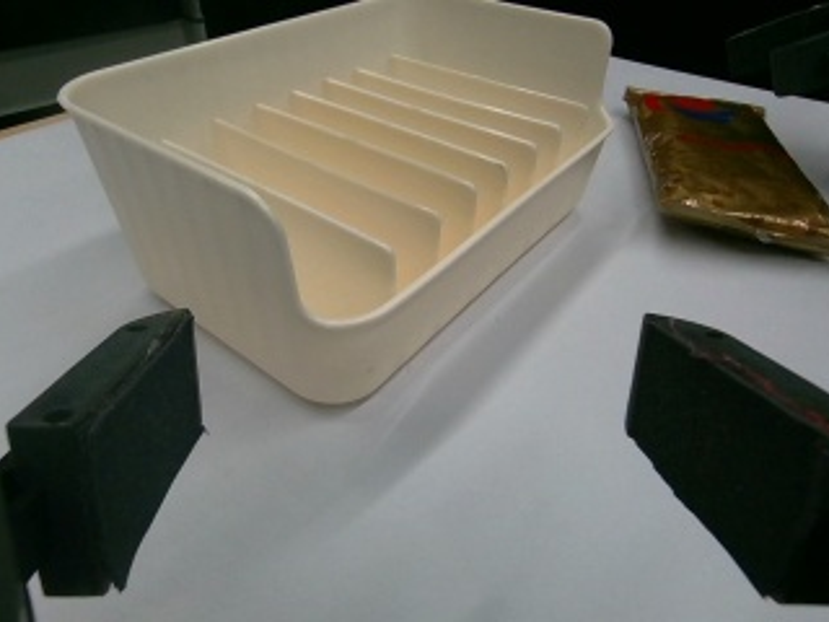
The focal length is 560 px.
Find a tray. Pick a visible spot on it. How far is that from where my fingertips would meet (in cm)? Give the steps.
Where the fingertips would meet: pixel (408, 348), depth: about 11.4 cm
Tray: pixel (200, 221), depth: about 18.5 cm
Ahead = object depth - fingertip depth = 18.5 - 11.4 = 7.1 cm
Right of the fingertips: about -6.2 cm
Down from the fingertips: about -3.7 cm
Distance = sqrt(ahead^2 + right^2 + down^2) = sqrt(7.1^2 + (-6.2)^2 + (-3.7)^2) = 10.1 cm
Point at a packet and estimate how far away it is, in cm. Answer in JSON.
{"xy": [731, 169], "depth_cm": 31.4}
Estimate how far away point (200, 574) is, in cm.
16.6
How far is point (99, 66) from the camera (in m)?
1.530
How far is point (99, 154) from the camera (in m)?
0.206
